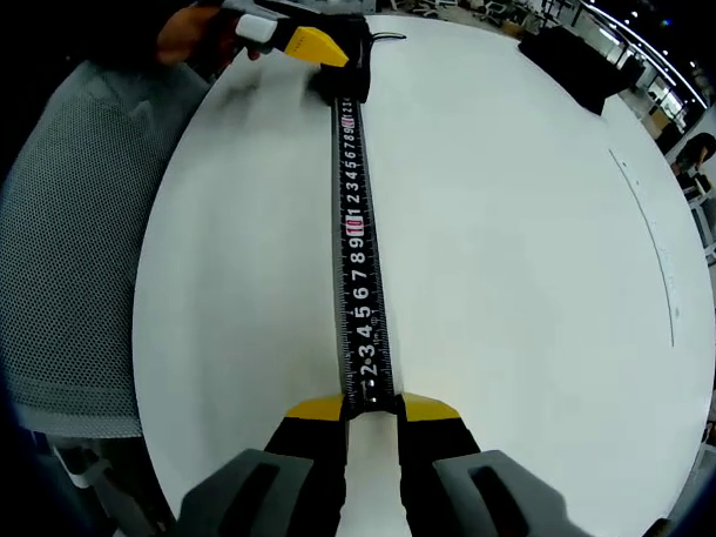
- Could you estimate how far the spot at pixel <524, 240> is from the camera? Report lengths in centimeters. Return JSON.
- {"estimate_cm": 14.9}
- Length of the straight line joining the spot at pixel <385, 102> and the spot at pixel <524, 240>? Report lengths in centimeters. Return JSON.
- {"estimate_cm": 17.3}
- what depth is the spot at pixel <533, 267> at
Report lengths in centimeters. Return JSON.
- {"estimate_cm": 14.3}
- Tell me whether the spot at pixel <227, 247> is closer to the camera than the spot at pixel <385, 102>. Return JSON.
- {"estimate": true}
- what is distance of the spot at pixel <251, 254> to the camera
Report lengths in centimeters. Return JSON.
- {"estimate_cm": 15.3}
- How far back from the lens is the spot at pixel <513, 255>? Report lengths in centimeters. Return JSON.
- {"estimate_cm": 14.6}
- What's the distance to the spot at pixel <269, 174> from the camera position? Report lengths in centimeters. Return JSON.
- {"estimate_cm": 17.4}
